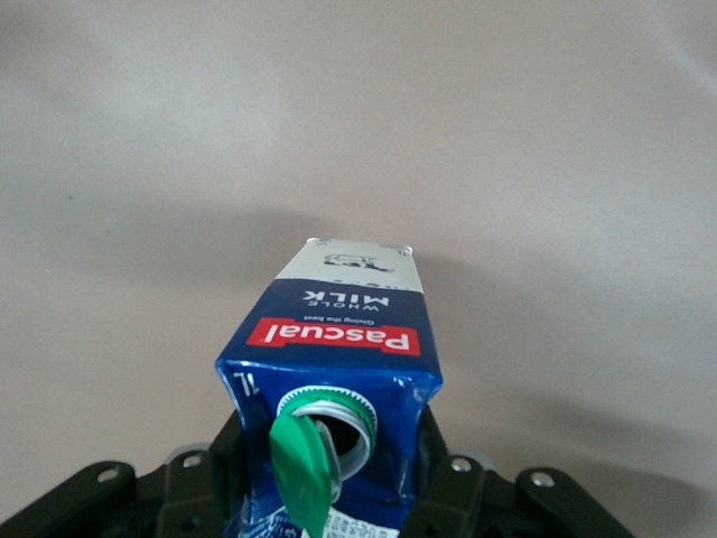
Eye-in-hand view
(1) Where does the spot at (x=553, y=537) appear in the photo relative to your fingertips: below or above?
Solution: below
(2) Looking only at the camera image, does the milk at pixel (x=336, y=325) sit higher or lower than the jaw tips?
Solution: higher
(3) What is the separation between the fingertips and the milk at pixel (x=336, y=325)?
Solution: 4.8 centimeters
